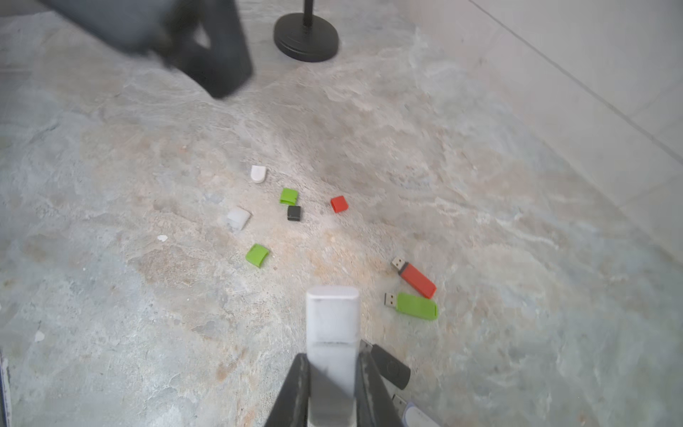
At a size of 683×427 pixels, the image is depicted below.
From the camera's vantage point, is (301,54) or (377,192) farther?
(301,54)

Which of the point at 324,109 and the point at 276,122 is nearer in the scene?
the point at 276,122

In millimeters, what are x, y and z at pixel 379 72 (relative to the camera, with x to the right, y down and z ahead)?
(88, -262, 437)

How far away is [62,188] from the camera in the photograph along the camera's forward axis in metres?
0.256

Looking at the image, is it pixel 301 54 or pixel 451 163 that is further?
pixel 301 54

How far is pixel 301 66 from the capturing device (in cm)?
41.4

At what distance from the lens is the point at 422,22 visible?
1.617 feet

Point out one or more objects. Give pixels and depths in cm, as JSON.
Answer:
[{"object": "frosted white cover", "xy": [238, 218], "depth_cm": 26.6}, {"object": "rounded white cover", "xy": [257, 173], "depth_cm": 29.4}, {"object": "red cover", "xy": [339, 203], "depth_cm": 29.3}, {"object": "green cover", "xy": [288, 196], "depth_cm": 28.6}]

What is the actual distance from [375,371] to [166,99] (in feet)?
1.347

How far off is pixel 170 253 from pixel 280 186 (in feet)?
0.440

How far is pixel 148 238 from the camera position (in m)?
0.247

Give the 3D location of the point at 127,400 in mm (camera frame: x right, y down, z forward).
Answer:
(-161, 128, 189)

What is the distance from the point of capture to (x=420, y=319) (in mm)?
254

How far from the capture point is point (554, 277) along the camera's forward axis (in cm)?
30.2

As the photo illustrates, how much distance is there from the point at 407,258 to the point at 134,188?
31.9 cm

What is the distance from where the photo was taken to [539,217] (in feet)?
1.119

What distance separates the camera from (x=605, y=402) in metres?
0.247

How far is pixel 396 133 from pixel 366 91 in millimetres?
96
